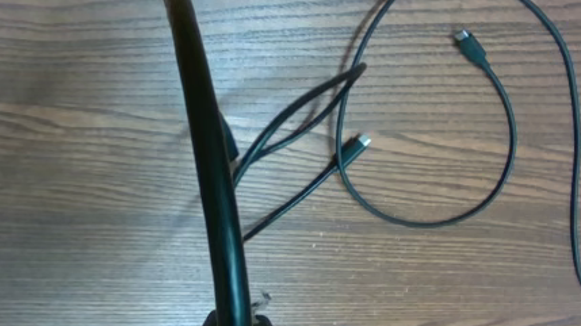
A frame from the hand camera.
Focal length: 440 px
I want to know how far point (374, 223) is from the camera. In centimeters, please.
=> Roughly 36.4 centimeters
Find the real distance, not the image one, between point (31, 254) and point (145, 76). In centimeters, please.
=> Roughly 14.5 centimeters
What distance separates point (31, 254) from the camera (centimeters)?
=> Roughly 28.1 centimeters
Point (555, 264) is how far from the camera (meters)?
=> Roughly 0.433 meters
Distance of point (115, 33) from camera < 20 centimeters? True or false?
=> False
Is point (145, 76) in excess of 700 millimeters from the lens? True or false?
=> False
